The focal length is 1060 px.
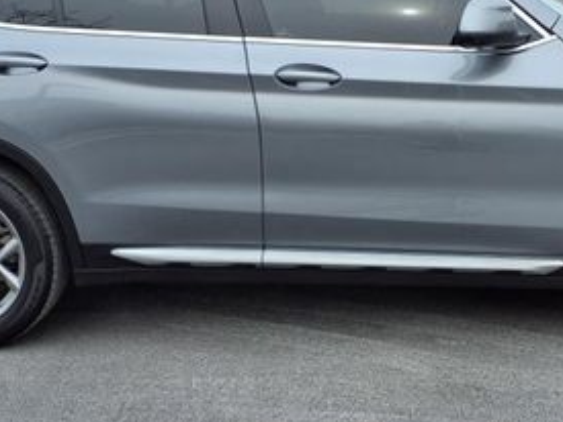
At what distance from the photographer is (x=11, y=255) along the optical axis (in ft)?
13.8

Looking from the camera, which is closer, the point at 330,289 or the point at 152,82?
the point at 152,82

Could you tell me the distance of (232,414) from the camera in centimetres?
364

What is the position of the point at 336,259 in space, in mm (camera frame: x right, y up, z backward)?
(211, -182, -4007)

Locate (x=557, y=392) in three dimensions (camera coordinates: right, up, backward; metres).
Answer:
(0.97, -0.64, -3.68)

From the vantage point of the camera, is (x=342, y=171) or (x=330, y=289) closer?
(x=342, y=171)

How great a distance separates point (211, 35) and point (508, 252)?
137cm

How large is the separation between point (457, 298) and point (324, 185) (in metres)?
1.05

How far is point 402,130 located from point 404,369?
89 centimetres

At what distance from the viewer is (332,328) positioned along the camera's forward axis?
14.4ft

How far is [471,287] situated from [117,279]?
1409mm

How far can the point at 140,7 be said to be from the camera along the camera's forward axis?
404 cm

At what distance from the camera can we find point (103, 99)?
13.0ft

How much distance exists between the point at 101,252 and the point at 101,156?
0.39 m

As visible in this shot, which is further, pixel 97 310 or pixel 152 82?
pixel 97 310

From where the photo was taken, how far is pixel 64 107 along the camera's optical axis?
13.1 feet

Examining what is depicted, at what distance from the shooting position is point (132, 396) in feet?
12.5

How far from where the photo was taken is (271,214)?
400 centimetres

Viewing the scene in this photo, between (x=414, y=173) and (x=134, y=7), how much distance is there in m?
1.24

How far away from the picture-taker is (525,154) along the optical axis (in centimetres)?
377

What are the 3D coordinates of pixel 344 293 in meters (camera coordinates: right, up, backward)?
(0.29, -0.38, -4.80)
